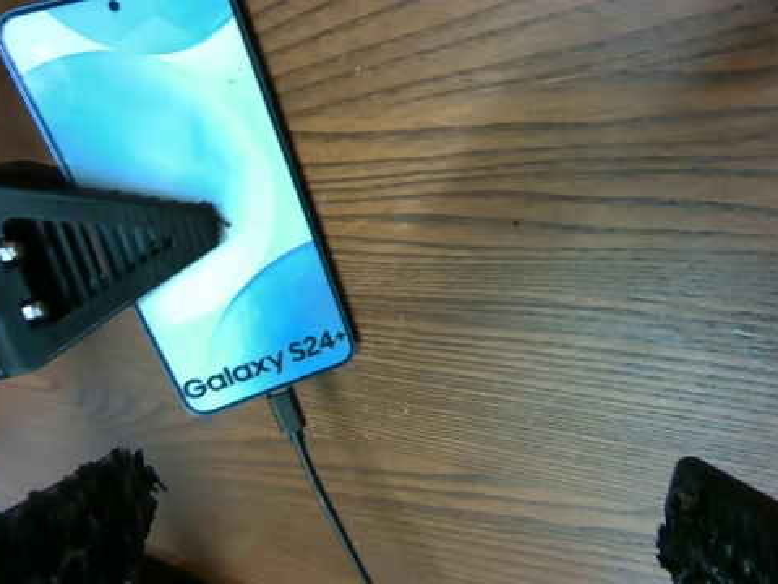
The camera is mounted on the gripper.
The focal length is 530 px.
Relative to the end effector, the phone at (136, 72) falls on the left.
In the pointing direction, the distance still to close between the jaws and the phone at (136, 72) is thirteen centimetres.
